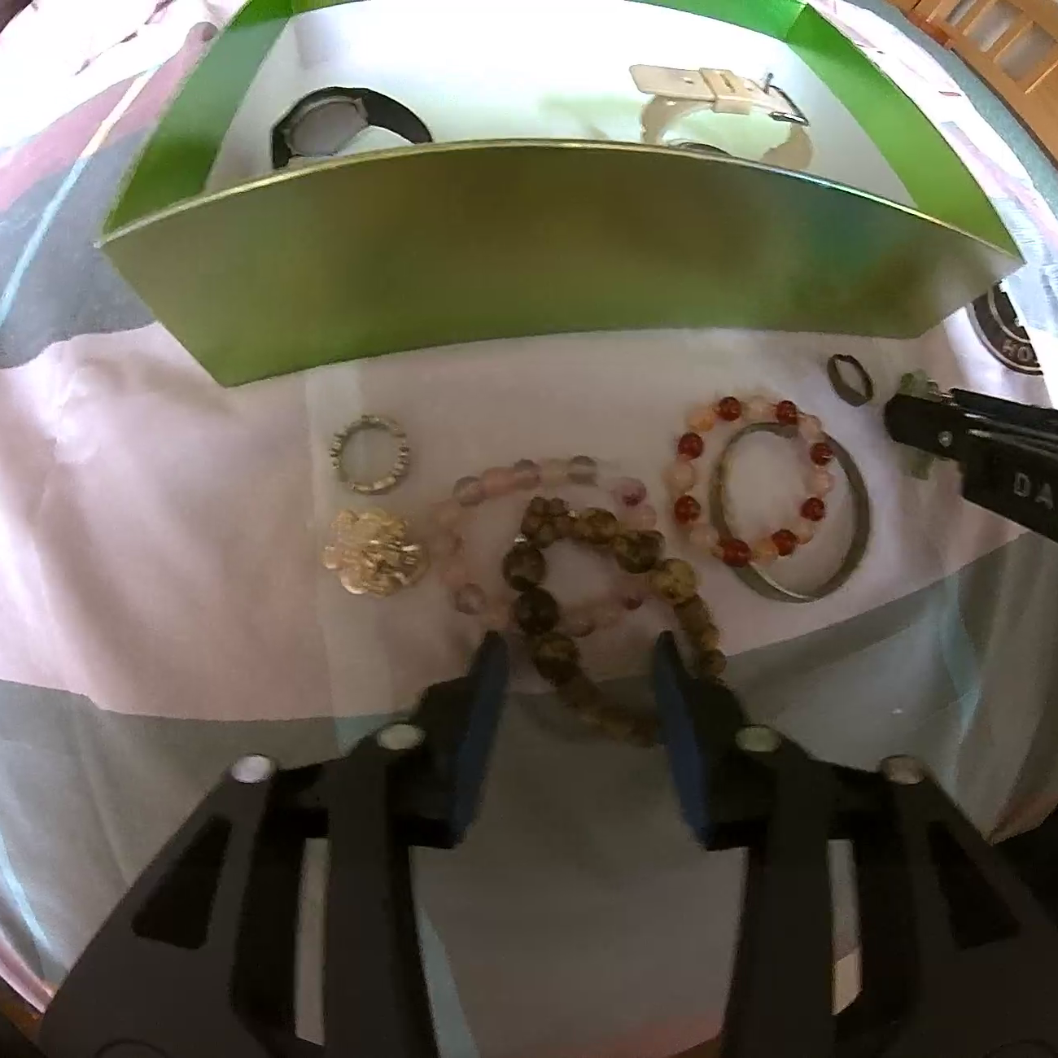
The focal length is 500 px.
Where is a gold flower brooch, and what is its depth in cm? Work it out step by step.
Location: (374, 553)
Opposite edges: (374, 596), (376, 510)
Apparent span = √((376 - 374)² + (596 - 510)²) = 86 px
Physical span ≈ 2.2 cm
Distance from the camera = focal length × physical span / apparent span = 500 × 2.2 / 86 = 12.8 cm
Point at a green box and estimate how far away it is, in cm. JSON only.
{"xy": [561, 252], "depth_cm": 10.5}
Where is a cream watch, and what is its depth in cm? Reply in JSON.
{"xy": [705, 96], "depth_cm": 11.1}
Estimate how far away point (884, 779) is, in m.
0.064
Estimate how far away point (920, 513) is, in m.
0.160
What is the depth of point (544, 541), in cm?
12.8
